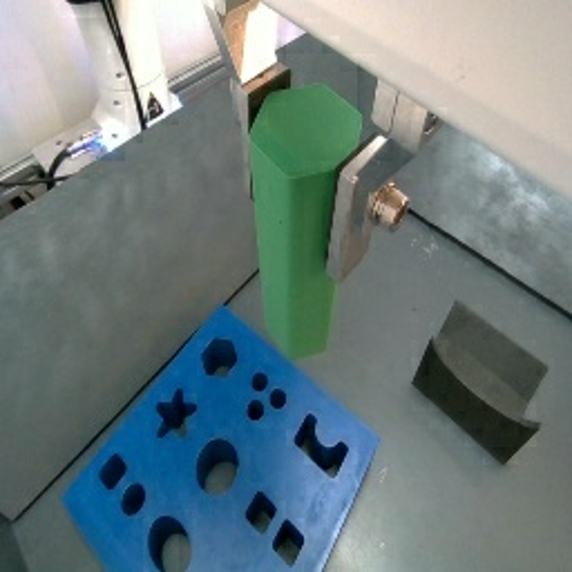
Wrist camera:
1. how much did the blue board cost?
can't tell from the photo
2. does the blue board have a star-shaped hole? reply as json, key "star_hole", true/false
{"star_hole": true}
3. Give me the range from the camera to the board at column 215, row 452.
Approximately 38.3 centimeters.
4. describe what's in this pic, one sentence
A robot gripper holds a green hexagonal peg over a grey surface, near a blue board with variously shaped holes and a dark grey block with a curved cutout.
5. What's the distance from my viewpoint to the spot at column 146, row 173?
Approximately 45.4 centimeters.
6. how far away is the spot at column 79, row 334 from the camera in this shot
Approximately 40.7 centimeters.
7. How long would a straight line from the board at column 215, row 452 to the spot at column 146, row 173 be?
Approximately 27.7 centimeters.
